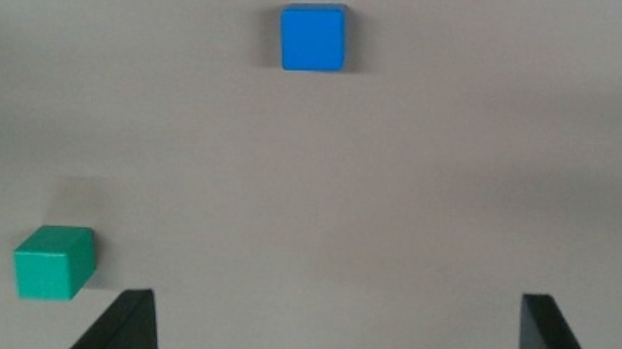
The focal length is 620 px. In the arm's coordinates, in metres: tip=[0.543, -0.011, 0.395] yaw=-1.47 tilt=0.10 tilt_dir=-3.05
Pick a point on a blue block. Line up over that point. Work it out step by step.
Blue block: pixel (311, 26)
Spot straight below the gripper: (369, 54)
Gap right in the picture ≈ -0.045 m
Gap up in the picture ≈ 0.032 m
Picture right, in the arm's axes = (cos(yaw), sin(yaw)) = (cos(-1.47), sin(-1.47)) = (0.101, -0.995)
Picture up, in the arm's axes = (-sin(yaw), cos(yaw)) = (0.995, 0.101)
Move = gap right · picture right + gap up · picture up = -0.045 · (0.101, -0.995) + 0.032 · (0.995, 0.101) = (0.027, 0.048) m
Target = tip + move = (0.543, -0.011) + (0.027, 0.048) = (0.570, 0.037) m
Length of the move = √(0.027² + 0.048²) = 0.055 m
Already lined up (within 0.02 m)? 0.055 ≥ 0.02, so no
